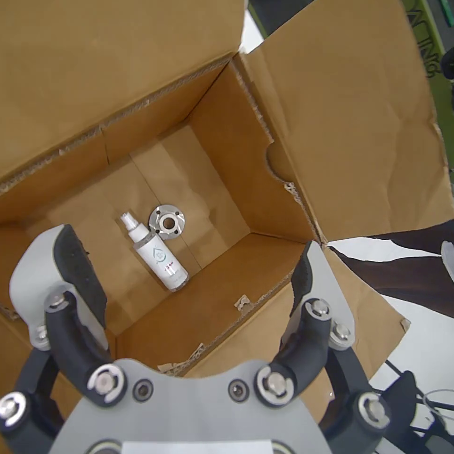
[request] Tell me the actual length of the small spray bottle at 148,246.
[A] 70 mm
[B] 36 mm
[C] 139 mm
[D] 18 mm
[reply] C
[request] What width must the gripper clear to close on the small spray bottle at 148,246?
[A] 19 mm
[B] 38 mm
[reply] B
[request] I'm wondering how far the small spray bottle at 148,246 is from the round metal flange at 167,220.
[A] 199 mm
[B] 105 mm
[C] 55 mm
[reply] C
[request] What's the range from the camera to the small spray bottle at 148,246?
[A] 325 mm
[B] 184 mm
[reply] A
[request] Of the round metal flange at 167,220 and the cardboard box at 81,104, which is a longer way from the camera?
[A] the round metal flange
[B] the cardboard box
[reply] A
